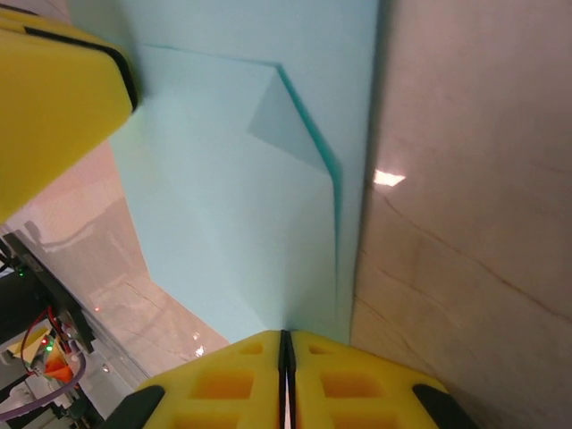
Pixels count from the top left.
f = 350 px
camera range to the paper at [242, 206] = 0.081 m
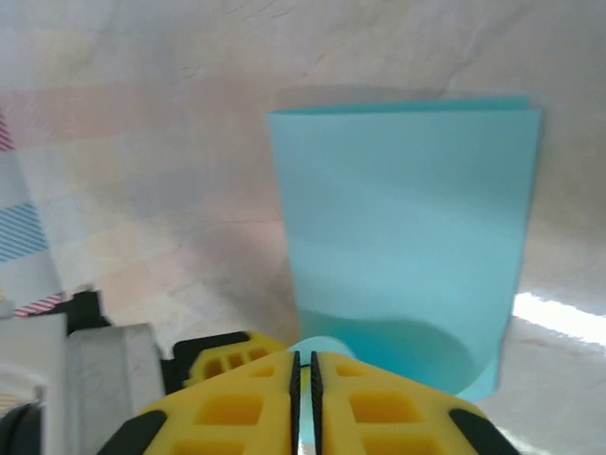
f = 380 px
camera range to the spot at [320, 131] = 0.149 m
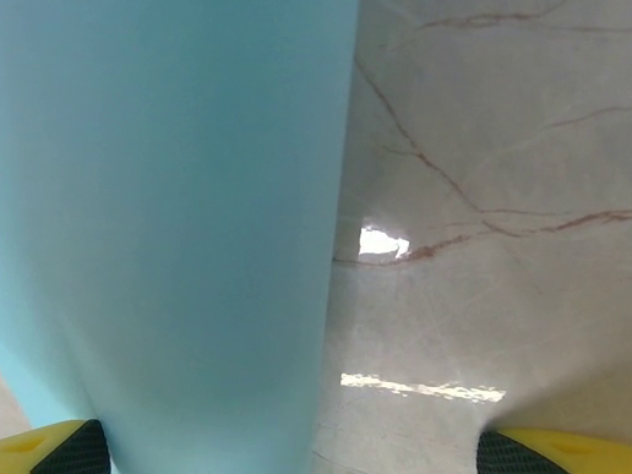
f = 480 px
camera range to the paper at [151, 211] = 0.077 m
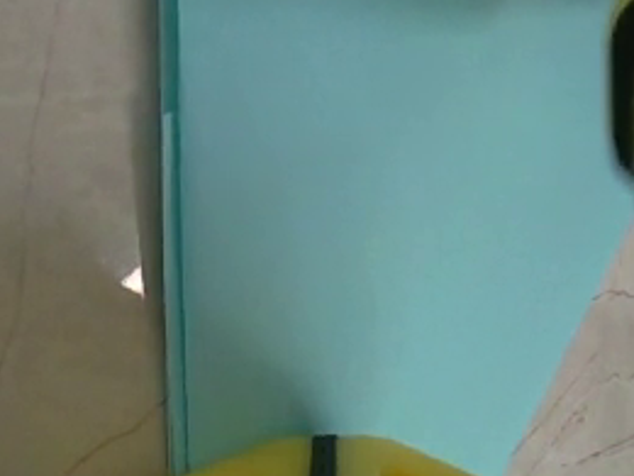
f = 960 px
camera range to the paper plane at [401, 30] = 0.093 m
